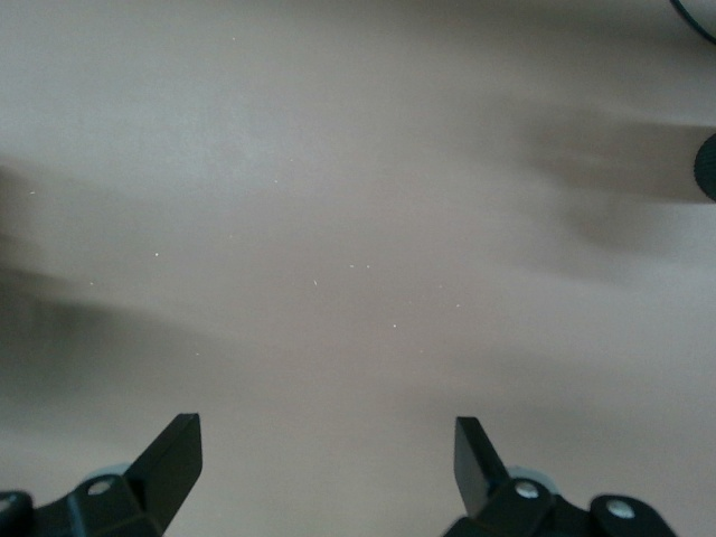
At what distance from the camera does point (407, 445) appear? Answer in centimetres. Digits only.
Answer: 60.4
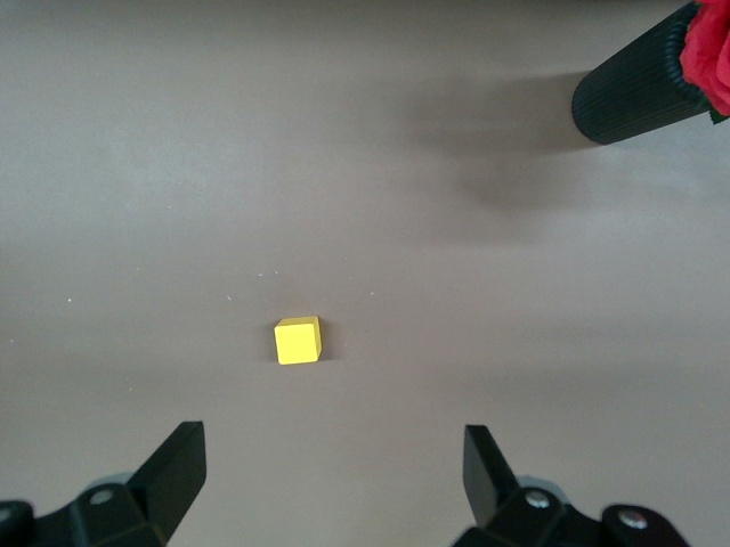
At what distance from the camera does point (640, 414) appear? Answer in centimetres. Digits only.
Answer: 61.4
